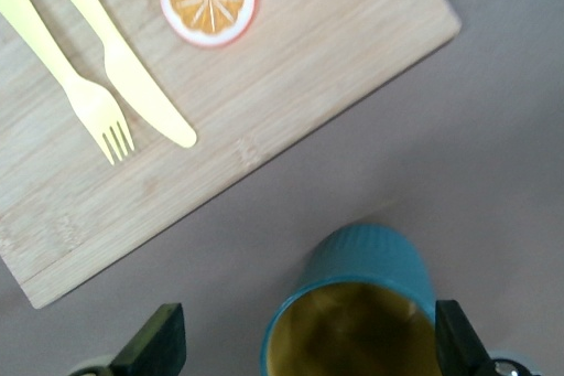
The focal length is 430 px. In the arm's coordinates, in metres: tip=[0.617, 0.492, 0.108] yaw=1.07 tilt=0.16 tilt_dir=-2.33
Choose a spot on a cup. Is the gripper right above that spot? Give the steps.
Cup: pixel (349, 344)
Going straight down, the gripper lands at: (318, 292)
Offset right in the image ≈ 0.004 m
Offset up in the image ≈ -0.061 m
Image right, in the arm's axes = (cos(yaw), sin(yaw)) = (cos(1.07), sin(1.07)) = (0.480, 0.877)
Image up, in the arm's axes = (-sin(yaw), cos(yaw)) = (-0.877, 0.480)
Move = offset right × image right + offset up × image up = 0.004 × (0.480, 0.877) + (-0.061) × (-0.877, 0.480) = (0.055, -0.026) m
New position = tip + move = (0.617, 0.492) + (0.055, -0.026) = (0.672, 0.466) m
Distance to move = √(0.055² + (-0.026)²) = 0.061 m
Lined up (within 0.02 m)? 0.061 ≥ 0.02, so no
